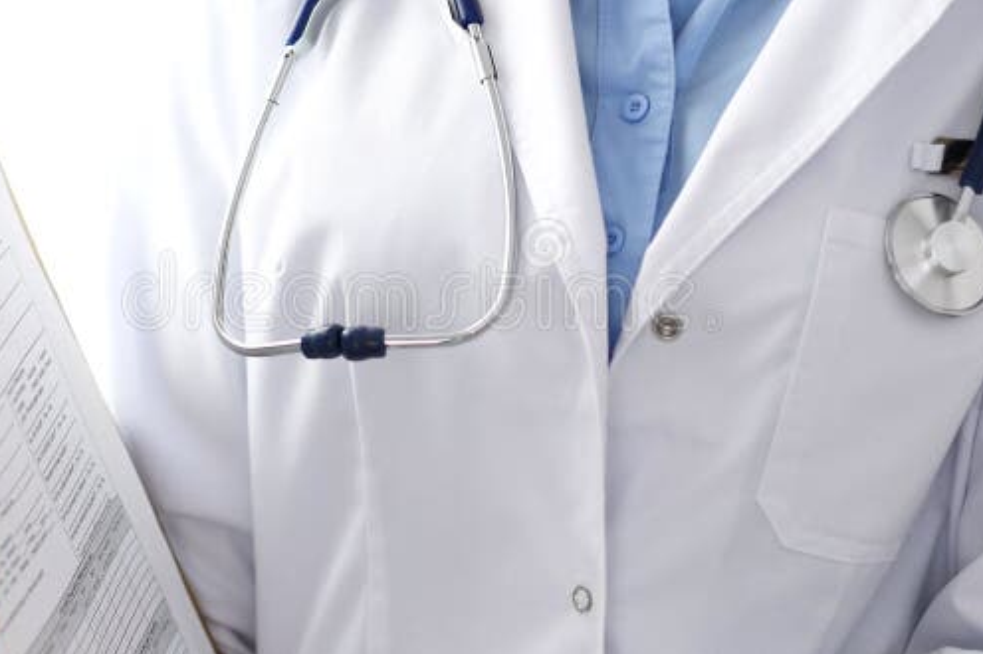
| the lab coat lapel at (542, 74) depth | 101.2cm |
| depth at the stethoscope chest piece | 98.2cm |
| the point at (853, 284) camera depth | 98.7cm |
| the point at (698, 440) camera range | 99.5cm |
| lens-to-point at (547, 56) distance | 101.2cm |
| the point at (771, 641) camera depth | 100.9cm |
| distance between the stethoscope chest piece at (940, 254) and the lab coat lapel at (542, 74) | 16.9cm |
